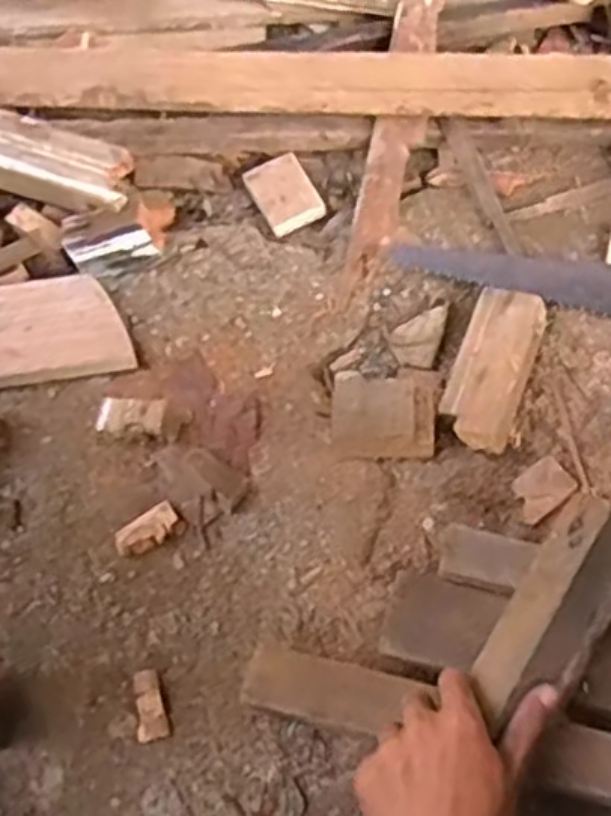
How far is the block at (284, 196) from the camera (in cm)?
92.1
